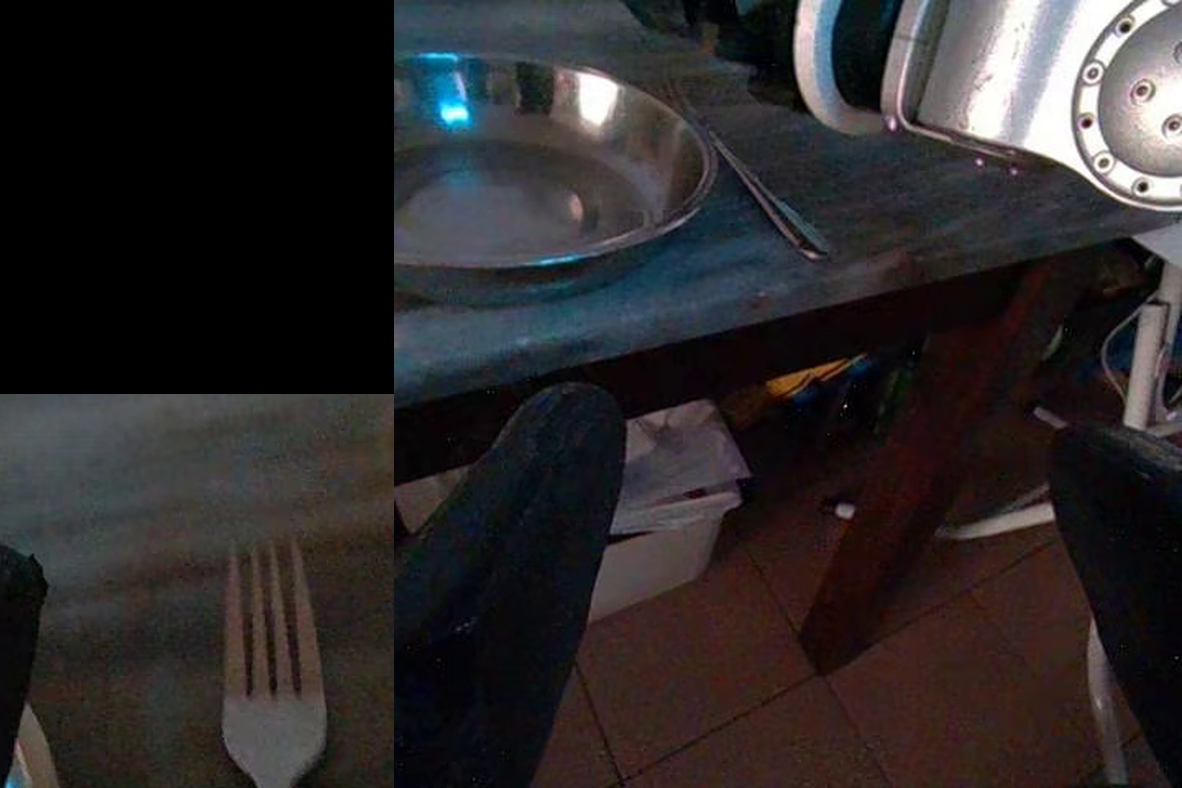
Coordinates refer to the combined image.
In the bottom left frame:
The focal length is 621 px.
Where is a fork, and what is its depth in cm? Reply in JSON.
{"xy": [273, 708], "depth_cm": 13.0}
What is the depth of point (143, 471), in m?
0.207
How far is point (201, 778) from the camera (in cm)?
12.3
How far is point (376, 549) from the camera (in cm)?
15.8
